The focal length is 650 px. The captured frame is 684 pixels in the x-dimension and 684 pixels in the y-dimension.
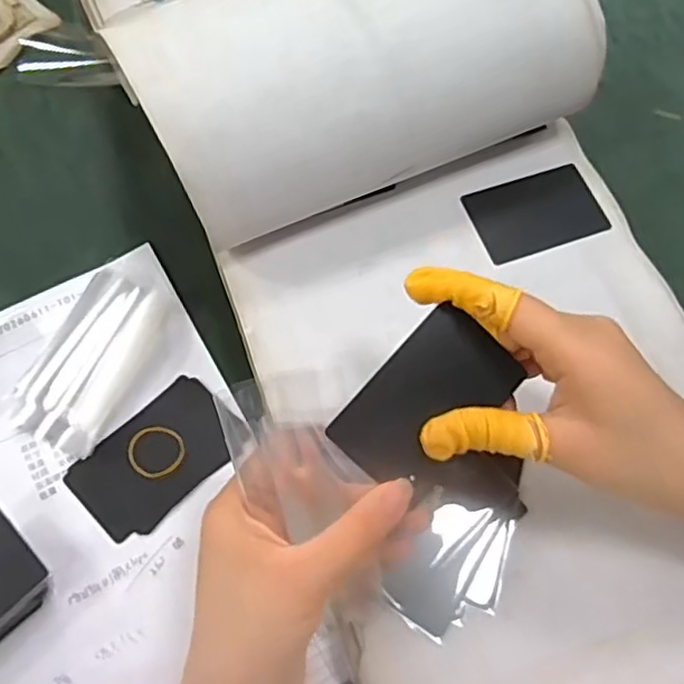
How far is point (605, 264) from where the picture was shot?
0.410 m

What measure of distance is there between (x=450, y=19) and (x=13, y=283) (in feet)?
1.045

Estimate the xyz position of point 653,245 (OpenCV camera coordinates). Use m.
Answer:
(0.226, -0.070, 0.476)

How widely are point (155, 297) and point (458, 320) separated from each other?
219mm

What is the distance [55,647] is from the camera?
1.149ft

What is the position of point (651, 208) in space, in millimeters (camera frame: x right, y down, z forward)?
(230, -99, 486)

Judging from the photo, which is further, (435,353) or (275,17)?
(275,17)

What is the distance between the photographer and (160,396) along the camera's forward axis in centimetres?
40.4

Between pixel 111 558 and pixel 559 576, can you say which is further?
pixel 111 558

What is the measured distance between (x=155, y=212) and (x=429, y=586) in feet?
0.984

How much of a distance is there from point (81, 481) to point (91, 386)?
5.8cm

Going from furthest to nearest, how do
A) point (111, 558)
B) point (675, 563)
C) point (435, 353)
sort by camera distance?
point (111, 558) → point (675, 563) → point (435, 353)

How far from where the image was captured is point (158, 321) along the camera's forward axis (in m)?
0.422

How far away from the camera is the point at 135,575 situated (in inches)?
14.37

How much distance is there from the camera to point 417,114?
0.365 m

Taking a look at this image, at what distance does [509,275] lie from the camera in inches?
15.96

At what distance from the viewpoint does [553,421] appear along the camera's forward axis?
27.6 cm

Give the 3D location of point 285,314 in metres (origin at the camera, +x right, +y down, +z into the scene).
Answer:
(-0.033, -0.016, 0.385)

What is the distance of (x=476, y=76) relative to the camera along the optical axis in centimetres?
36.8

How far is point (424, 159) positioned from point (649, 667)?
11.28 inches

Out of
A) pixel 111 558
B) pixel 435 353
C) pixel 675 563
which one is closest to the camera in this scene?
pixel 435 353

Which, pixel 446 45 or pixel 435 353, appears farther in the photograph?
pixel 446 45

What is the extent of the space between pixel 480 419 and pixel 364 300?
0.129m
